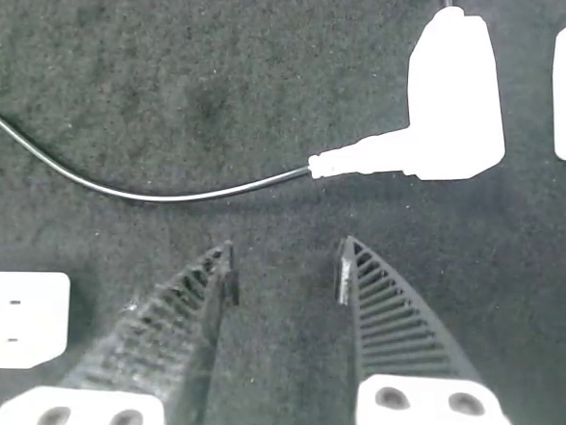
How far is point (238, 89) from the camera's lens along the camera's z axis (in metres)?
0.16

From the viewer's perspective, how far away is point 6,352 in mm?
149

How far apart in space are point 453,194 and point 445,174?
0.01m

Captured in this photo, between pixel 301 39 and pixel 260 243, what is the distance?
78 mm

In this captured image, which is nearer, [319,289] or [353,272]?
[353,272]

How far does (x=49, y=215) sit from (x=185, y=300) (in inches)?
3.43

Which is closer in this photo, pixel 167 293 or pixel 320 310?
pixel 167 293

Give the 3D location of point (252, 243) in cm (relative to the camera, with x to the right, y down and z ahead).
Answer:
(-1.1, 1.1, 15.7)

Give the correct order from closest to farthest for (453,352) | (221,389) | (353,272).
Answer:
(453,352)
(353,272)
(221,389)

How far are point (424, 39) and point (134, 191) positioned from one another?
117 mm

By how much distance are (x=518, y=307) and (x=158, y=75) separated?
154 millimetres

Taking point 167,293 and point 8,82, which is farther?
point 8,82

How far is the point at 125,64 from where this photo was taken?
0.17m

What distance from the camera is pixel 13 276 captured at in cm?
15.4

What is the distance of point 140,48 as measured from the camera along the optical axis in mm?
165

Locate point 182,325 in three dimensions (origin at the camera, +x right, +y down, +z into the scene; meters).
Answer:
(-0.022, 0.025, 0.097)

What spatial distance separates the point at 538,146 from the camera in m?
0.16

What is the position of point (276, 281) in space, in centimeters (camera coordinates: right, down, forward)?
(-0.2, 2.5, 15.6)

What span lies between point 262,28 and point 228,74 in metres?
0.02

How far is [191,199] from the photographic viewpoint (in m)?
0.16

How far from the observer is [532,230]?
15.6 centimetres

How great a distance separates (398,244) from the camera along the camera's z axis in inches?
6.14

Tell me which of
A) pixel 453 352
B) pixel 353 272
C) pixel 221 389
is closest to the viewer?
pixel 453 352
